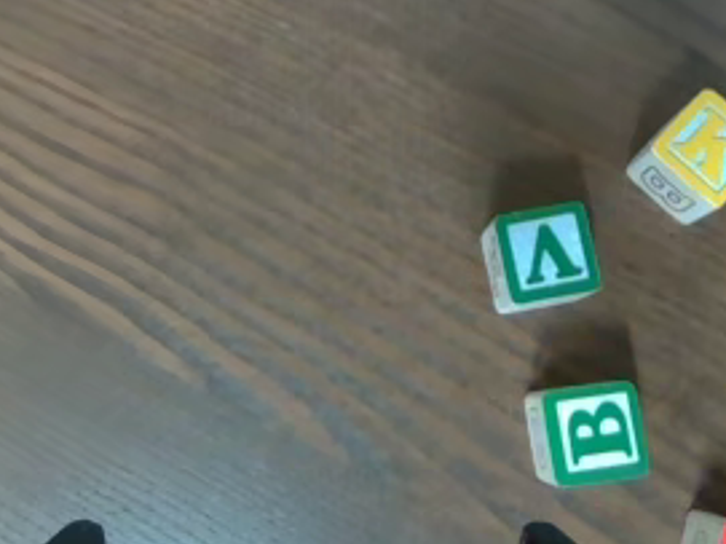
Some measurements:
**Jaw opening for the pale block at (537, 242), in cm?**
3.4 cm

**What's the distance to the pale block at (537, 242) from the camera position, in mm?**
285 mm

